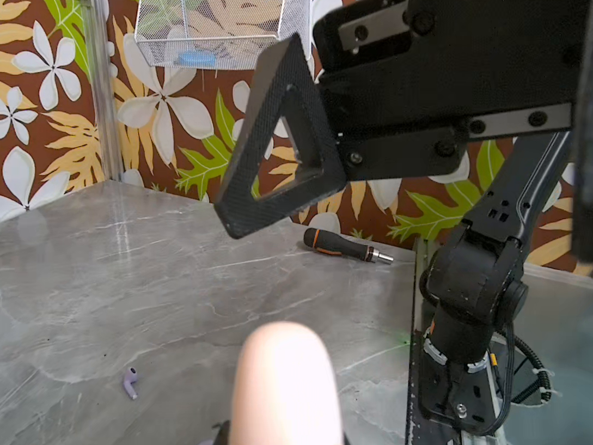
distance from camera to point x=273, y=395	6.1 centimetres.
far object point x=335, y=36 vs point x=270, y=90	Point x=335, y=36.
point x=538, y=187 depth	38.4 centimetres.
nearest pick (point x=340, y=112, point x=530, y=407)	Point x=340, y=112.
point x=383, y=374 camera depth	41.8 centimetres.
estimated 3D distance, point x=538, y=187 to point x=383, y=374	24.4 centimetres.
